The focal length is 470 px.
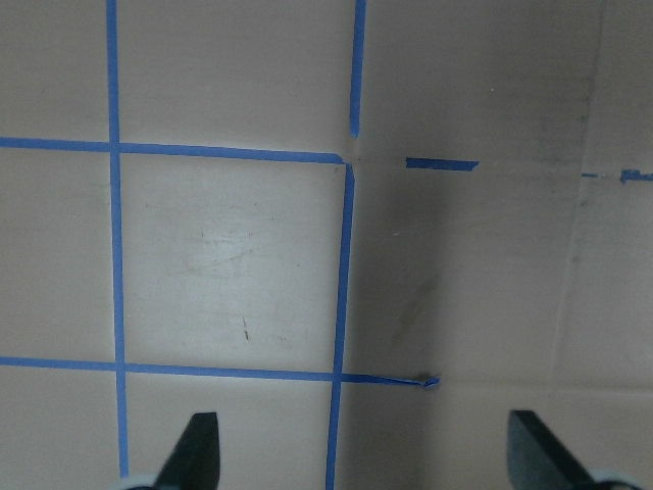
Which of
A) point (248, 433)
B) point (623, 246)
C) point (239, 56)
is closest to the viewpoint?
point (239, 56)

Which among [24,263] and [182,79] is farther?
[24,263]

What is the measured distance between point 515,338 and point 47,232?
1.690 feet

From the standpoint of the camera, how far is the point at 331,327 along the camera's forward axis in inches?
20.33

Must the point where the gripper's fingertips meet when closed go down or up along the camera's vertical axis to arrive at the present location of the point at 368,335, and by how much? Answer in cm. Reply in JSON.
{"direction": "down", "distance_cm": 4.1}

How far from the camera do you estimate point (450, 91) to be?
46.9cm

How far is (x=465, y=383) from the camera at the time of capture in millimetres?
529

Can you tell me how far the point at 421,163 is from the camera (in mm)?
483

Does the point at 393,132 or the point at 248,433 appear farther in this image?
the point at 248,433

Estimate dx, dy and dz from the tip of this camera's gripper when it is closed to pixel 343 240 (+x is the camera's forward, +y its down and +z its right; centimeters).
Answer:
(33.8, -6.3, 0.1)

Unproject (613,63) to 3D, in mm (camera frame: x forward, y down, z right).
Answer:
(464, -178, 279)

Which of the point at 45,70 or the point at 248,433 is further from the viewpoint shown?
the point at 248,433

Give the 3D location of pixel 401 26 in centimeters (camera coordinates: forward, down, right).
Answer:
(45.7, -21.2, 6.8)

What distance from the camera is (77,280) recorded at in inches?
19.91

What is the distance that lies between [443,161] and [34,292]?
45.7 cm

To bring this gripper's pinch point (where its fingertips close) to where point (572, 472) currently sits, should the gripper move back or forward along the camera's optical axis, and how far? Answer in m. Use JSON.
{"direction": "back", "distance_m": 0.049}

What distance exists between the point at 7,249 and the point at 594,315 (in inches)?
24.99

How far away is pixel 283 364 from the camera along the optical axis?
20.66 inches

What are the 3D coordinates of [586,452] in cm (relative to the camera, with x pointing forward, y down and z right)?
(54.6, 24.2, 29.6)

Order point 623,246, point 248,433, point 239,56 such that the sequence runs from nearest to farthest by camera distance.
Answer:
point 239,56 → point 623,246 → point 248,433

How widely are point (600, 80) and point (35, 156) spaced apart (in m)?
0.574

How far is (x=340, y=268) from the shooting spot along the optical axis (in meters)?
0.504

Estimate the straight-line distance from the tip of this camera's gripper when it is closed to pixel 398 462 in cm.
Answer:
43.9

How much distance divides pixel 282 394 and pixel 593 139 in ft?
1.400

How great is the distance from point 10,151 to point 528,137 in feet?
1.727

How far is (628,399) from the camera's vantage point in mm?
533

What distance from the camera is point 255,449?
54.5 centimetres
